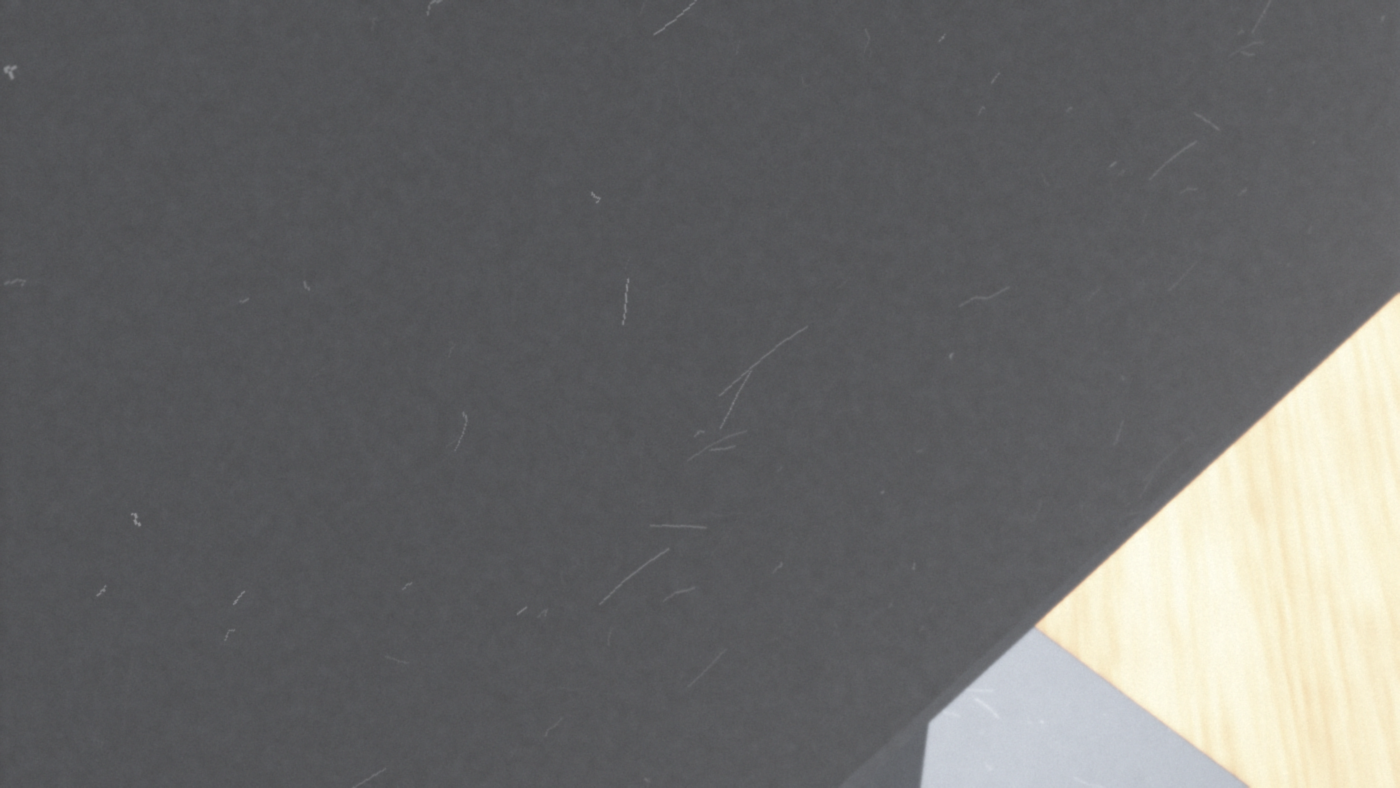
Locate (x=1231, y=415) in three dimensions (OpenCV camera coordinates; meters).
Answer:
(0.147, 0.006, 0.502)

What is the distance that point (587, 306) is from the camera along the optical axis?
25.6cm

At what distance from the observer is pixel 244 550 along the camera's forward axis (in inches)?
9.11

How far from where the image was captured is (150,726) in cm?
23.7

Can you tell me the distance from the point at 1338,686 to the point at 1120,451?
0.175 meters

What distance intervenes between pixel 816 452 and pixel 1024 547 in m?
0.125

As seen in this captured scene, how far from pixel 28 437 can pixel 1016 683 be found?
16.43 inches

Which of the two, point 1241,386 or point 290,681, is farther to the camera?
point 1241,386

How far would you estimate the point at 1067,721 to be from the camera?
557mm

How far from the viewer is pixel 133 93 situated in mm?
181

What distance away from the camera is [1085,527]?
46.4cm

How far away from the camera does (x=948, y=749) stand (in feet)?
1.808

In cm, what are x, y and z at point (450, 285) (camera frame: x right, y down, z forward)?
(-3.2, -1.4, 23.2)

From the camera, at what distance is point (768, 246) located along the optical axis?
282 millimetres

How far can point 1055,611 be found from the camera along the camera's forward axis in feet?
1.957

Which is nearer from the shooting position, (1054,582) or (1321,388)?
(1054,582)

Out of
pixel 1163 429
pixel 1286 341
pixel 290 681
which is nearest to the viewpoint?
pixel 290 681

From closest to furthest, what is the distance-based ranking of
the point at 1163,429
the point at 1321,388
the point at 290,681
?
the point at 290,681 → the point at 1163,429 → the point at 1321,388

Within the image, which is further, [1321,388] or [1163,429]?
[1321,388]

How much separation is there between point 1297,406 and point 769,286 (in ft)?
1.377

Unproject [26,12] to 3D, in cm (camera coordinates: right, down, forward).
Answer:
(-6.2, -3.5, 16.8)

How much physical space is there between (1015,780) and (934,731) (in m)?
0.029

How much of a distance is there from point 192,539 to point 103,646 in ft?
0.055
